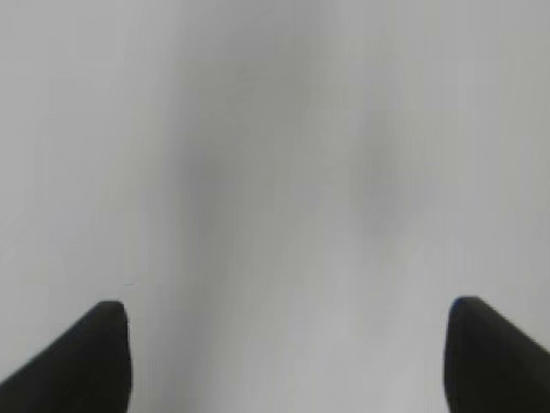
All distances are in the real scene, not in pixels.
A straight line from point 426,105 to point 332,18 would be 2.7 inches long.
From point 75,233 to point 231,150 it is 4.0 inches.
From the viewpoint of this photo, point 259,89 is 12.4 inches away.
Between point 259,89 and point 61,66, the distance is 4.8 inches.
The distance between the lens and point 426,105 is 11.7 inches.
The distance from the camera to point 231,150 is 12.5 inches.
